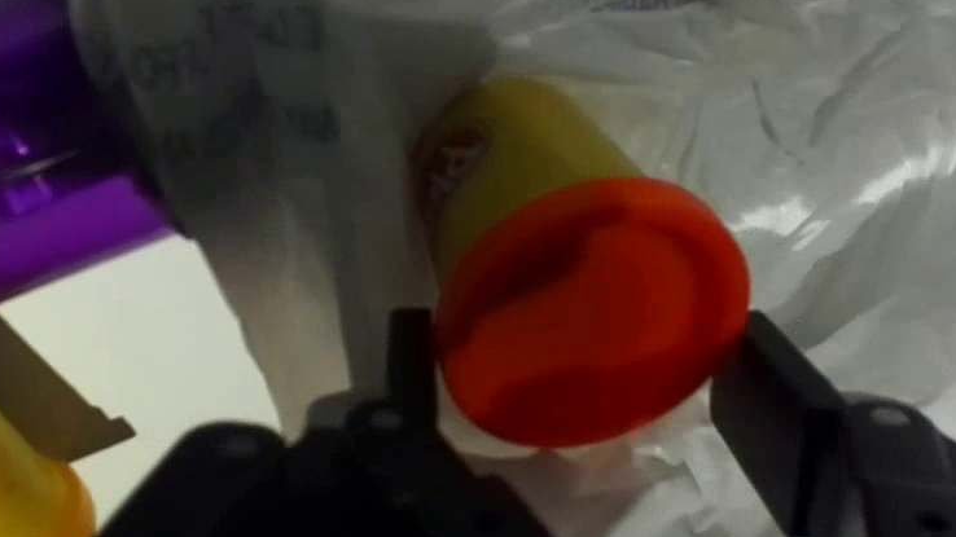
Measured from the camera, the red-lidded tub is fourteen centimetres away.
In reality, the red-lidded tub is six centimetres wide.
